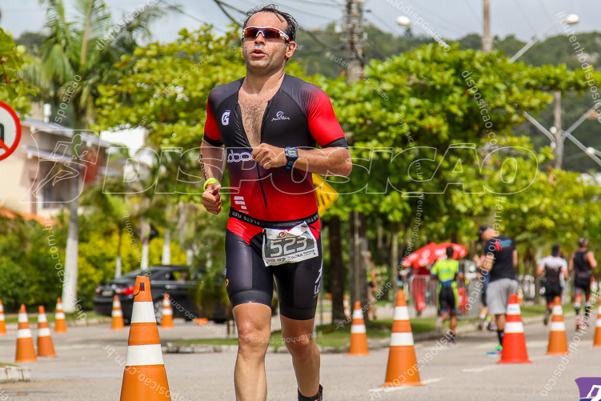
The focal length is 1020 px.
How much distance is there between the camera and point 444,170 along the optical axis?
19.0m

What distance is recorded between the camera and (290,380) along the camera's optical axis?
35.6 feet

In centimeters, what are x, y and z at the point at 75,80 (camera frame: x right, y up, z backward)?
(-716, 382, -3217)

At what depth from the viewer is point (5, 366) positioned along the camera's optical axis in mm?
11093

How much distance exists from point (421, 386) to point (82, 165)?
14170 millimetres

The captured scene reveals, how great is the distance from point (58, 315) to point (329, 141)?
1876 cm

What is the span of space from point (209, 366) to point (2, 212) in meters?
22.2

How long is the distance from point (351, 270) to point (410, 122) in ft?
13.3

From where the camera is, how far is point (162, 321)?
86.3 feet

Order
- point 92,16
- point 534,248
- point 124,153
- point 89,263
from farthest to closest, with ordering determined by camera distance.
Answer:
point 534,248 > point 89,263 > point 92,16 > point 124,153

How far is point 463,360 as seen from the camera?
14.2 metres

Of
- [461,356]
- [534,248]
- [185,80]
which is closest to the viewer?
[461,356]

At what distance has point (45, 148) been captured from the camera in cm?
4441

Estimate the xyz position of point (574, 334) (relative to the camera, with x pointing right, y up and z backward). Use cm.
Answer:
(591, -288, -2208)

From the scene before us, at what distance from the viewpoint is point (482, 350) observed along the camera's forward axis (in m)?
17.2

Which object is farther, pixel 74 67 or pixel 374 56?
pixel 74 67

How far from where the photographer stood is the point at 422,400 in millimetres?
8323

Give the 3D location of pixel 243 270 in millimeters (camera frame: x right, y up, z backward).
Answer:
(-254, -311, -4536)

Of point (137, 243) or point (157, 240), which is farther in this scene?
point (157, 240)

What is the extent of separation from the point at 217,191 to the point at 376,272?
56.8 metres

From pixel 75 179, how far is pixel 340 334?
16.8 metres

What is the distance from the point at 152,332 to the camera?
5708mm

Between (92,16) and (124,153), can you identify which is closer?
(124,153)
